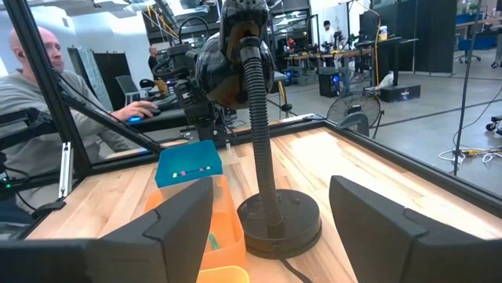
**What's the distance to the spot at pixel 423,87 from the camera position (cm)? Number only.**
443

**Please tell me the depth of the spot at pixel 123,47 as seen from the camera. Give it in cm. Number only.**
468

**between the spot at pixel 308,83 and the spot at pixel 33,46 which is further from camera**
spot at pixel 308,83

**ok so the spot at pixel 248,132 and the spot at pixel 104,68, which one is further away from the camera in this shot**
spot at pixel 104,68

**Along the viewing direction, how far away is the spot at pixel 291,124 (cm)? Number only.**
85

**What's the length of the vector from the spot at pixel 104,68 to the spot at pixel 33,46 (cm)? Number only.**
512

